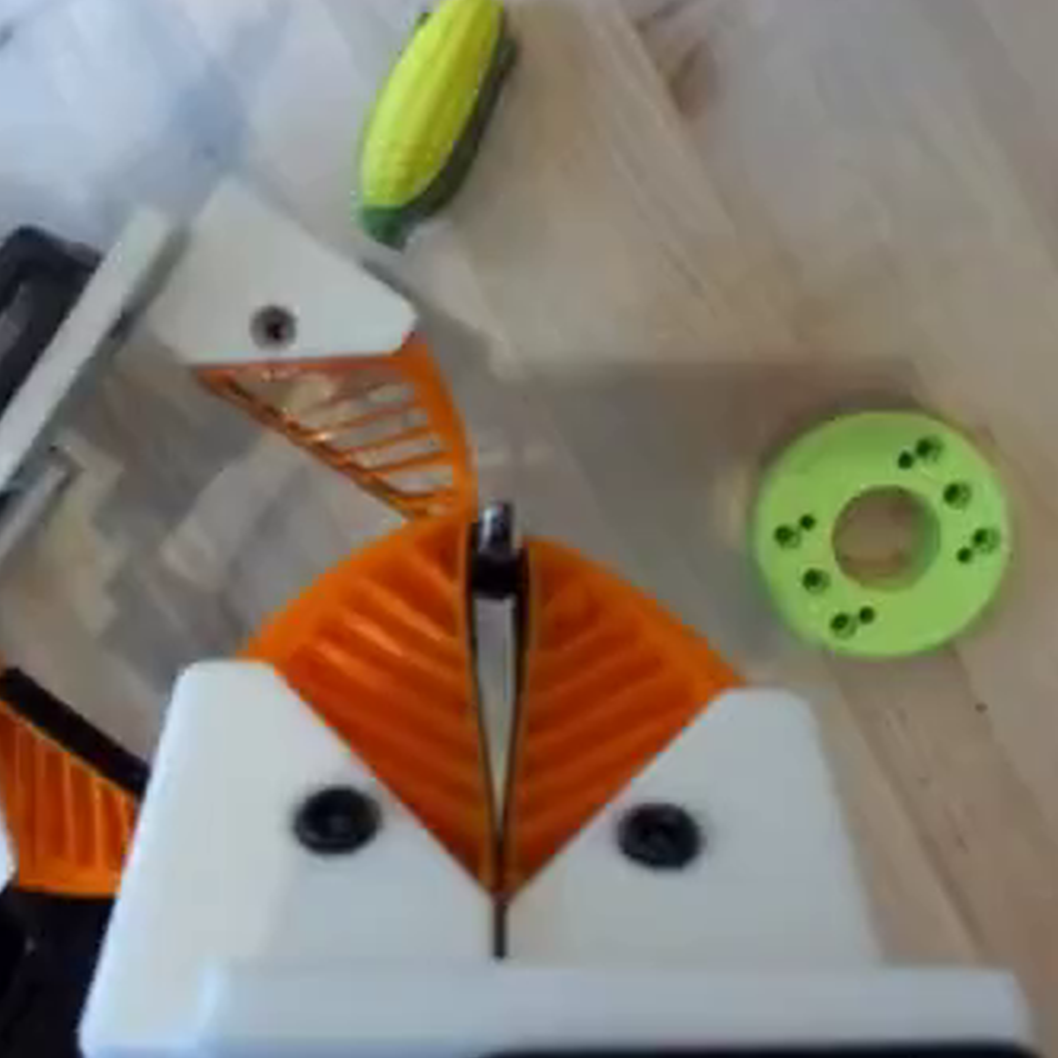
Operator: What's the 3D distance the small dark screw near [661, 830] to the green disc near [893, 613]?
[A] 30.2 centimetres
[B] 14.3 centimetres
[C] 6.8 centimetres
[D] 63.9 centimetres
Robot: [A]
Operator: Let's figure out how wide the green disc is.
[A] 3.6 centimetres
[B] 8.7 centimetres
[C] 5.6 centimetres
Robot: [B]
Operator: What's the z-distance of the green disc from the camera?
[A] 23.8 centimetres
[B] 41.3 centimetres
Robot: [B]
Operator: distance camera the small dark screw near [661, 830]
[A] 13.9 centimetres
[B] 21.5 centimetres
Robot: [A]
